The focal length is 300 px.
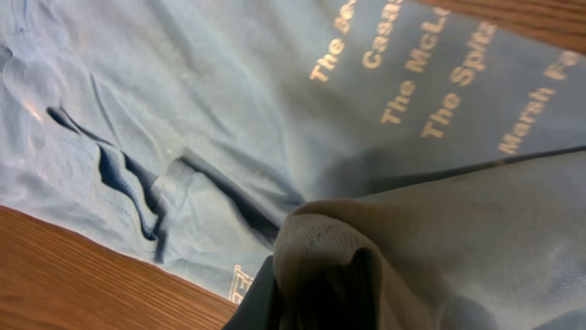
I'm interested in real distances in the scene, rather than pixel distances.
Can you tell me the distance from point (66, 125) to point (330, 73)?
0.552 ft

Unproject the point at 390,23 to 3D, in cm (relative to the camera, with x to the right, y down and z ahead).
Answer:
(4.6, -6.4, 13.6)

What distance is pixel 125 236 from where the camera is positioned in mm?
196

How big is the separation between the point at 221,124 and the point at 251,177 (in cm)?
3.3

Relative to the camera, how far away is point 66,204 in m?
0.219

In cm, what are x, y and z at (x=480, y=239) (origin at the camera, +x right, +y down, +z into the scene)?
(8.2, 3.3, 12.7)

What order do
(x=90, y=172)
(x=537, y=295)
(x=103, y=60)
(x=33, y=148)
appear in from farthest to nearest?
(x=33, y=148) → (x=90, y=172) → (x=103, y=60) → (x=537, y=295)

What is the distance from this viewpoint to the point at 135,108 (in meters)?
0.170

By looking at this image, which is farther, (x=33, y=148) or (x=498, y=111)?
(x=33, y=148)

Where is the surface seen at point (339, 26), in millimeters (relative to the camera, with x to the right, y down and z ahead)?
(23, -65, 140)

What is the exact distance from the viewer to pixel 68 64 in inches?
6.99

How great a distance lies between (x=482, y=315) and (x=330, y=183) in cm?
9.2

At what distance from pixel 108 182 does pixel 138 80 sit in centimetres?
7.1

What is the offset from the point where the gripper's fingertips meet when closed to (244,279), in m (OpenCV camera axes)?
(-0.029, 0.037, 0.090)

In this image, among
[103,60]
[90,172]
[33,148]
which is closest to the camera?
[103,60]

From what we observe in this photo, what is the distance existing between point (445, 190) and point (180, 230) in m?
0.147

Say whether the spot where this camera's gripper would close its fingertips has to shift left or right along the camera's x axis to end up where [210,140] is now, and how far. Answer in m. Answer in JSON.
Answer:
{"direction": "left", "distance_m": 0.044}

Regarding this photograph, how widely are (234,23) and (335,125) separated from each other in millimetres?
72

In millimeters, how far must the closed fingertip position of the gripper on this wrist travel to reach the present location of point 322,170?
67

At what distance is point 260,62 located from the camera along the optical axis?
0.489ft

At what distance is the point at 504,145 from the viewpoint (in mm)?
132

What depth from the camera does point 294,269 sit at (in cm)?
8.2

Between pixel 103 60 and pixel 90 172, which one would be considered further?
pixel 90 172

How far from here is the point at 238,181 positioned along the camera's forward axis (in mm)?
165

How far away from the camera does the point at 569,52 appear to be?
125mm

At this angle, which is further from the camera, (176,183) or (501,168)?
(176,183)

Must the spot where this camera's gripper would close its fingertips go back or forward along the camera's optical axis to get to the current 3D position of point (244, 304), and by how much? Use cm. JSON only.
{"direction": "back", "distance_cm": 3.2}
